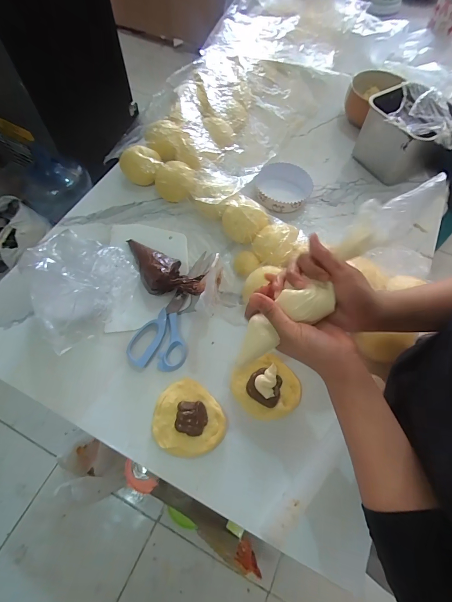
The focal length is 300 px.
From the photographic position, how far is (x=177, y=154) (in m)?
0.519

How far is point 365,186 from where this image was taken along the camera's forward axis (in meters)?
0.567

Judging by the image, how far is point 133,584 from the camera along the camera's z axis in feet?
3.203

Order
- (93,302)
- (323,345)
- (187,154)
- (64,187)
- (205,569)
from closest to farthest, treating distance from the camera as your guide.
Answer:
(323,345), (93,302), (187,154), (205,569), (64,187)

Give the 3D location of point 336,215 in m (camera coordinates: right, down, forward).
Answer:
(0.198, -0.154, 0.535)

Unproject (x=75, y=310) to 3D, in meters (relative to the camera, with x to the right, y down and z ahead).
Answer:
(-0.157, 0.010, 0.311)

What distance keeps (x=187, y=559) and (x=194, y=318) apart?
1083mm

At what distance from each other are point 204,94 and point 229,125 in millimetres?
100

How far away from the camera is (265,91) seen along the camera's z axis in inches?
23.89

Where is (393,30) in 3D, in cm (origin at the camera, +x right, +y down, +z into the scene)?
(38.2, -61.8, 67.7)

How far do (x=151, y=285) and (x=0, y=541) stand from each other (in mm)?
1045

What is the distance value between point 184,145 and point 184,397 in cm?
41.4

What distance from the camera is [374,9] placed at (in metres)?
0.808

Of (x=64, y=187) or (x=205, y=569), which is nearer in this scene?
(x=205, y=569)

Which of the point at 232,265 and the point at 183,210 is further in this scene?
the point at 183,210

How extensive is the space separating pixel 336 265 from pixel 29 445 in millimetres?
1214

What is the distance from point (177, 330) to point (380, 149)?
473mm

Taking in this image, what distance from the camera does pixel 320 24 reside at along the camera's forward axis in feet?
2.348

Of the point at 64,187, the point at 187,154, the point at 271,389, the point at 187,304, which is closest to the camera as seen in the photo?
the point at 271,389

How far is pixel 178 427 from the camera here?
1.197ft

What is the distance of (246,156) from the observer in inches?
21.22

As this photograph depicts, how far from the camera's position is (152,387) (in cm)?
40.1
